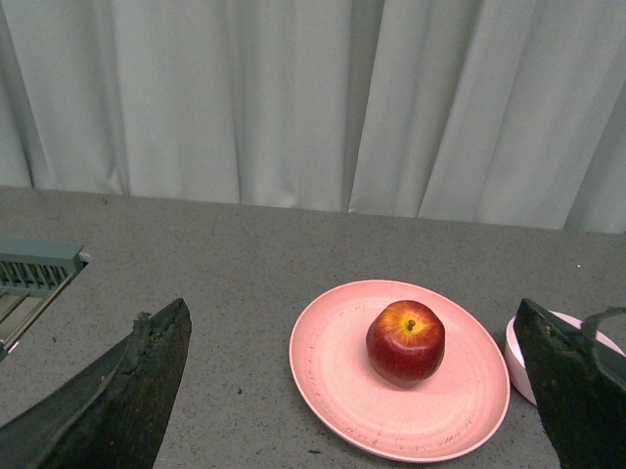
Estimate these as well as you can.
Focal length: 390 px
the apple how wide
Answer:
7.4 cm
